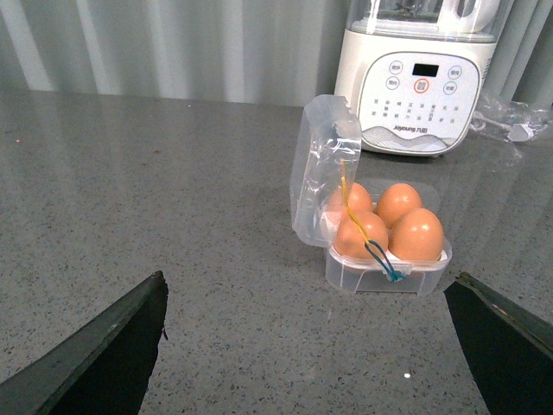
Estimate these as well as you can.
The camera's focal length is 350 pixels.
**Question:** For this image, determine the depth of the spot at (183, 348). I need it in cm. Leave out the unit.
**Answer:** 22.8

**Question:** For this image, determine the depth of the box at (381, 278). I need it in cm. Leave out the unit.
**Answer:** 26.9

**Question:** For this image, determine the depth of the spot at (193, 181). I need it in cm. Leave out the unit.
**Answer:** 42.6

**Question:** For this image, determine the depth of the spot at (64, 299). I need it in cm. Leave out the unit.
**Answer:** 25.9

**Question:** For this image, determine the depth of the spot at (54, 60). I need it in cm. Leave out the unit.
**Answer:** 71.5

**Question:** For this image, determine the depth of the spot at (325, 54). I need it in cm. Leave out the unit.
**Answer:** 69.8

